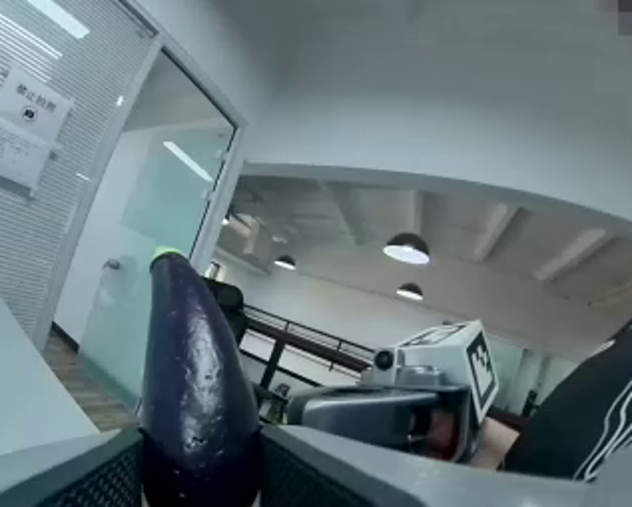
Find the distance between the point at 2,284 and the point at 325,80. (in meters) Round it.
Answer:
2.6
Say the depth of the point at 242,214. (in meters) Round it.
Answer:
5.5
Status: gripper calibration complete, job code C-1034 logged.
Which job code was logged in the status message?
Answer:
The logged job code was C-1034.
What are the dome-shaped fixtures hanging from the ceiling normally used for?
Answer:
Lighting a room
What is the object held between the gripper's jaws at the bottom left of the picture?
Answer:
It is an eggplant.
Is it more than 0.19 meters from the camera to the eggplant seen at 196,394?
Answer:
no
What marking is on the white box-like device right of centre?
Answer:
It has a blocky black-and-white square marker on its side.
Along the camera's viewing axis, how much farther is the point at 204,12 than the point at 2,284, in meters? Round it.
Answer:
0.9
